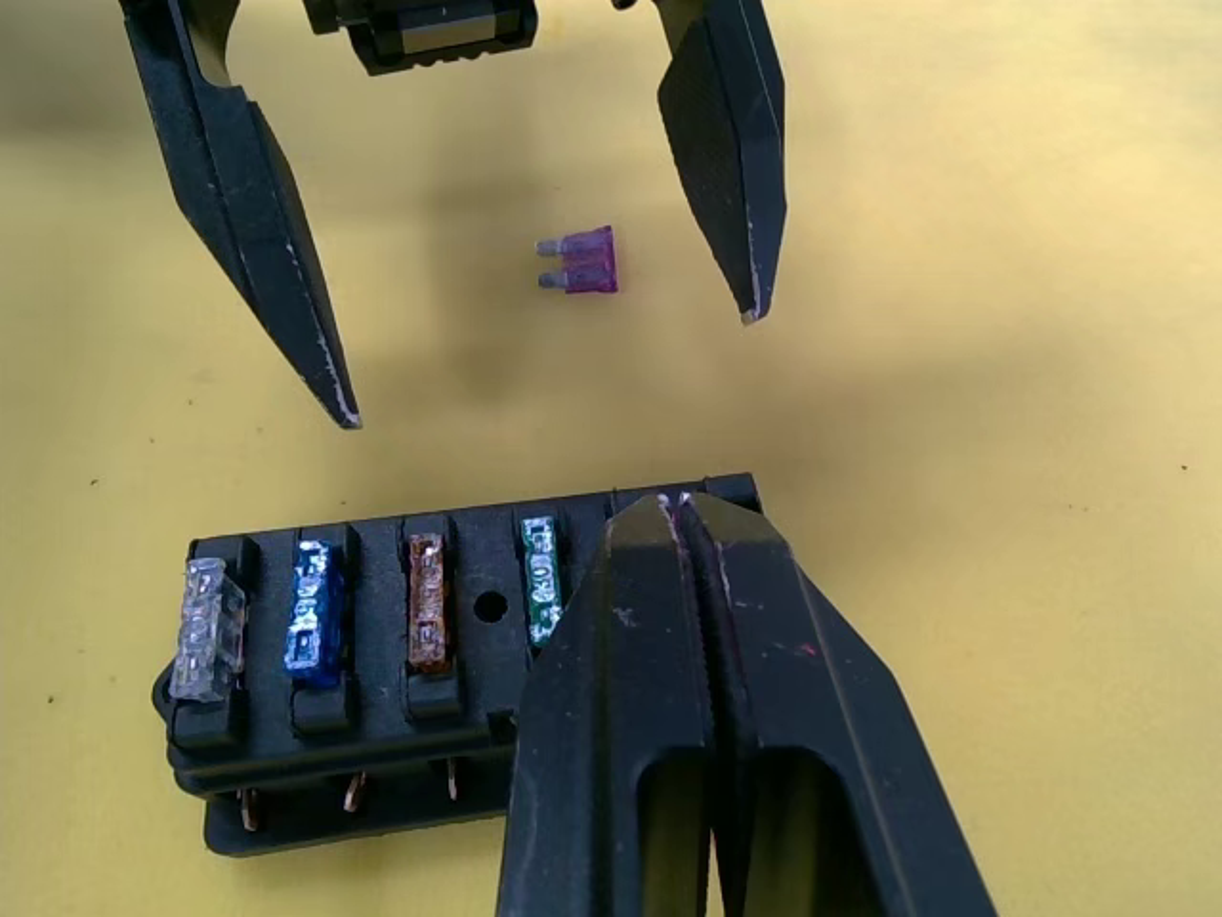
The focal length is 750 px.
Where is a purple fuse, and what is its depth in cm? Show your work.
Position in the image: (583, 260)
Edges: (575, 233), (579, 292)
Apparent span = √((579 − 575)² + (292 − 233)²) = 59 px
Physical span ≈ 1.4 cm
Distance = focal length × physical span / apparent span = 750 × 1.4 / 59 = 17.8 cm
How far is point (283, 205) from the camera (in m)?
0.115
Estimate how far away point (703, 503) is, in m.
0.095
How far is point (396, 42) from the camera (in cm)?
14.3
